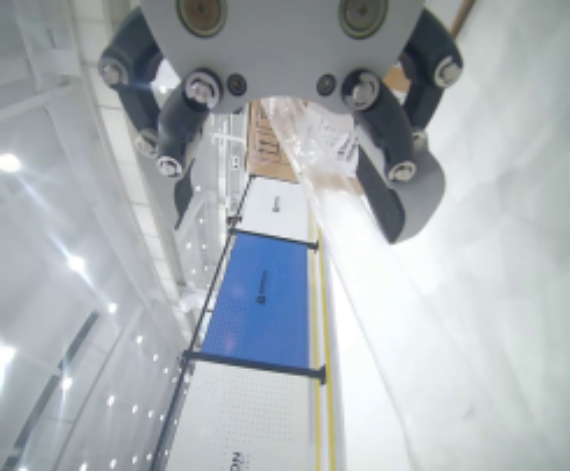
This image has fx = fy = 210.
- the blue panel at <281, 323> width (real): 2.9 ft.
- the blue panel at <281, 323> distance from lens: 6.6 ft.
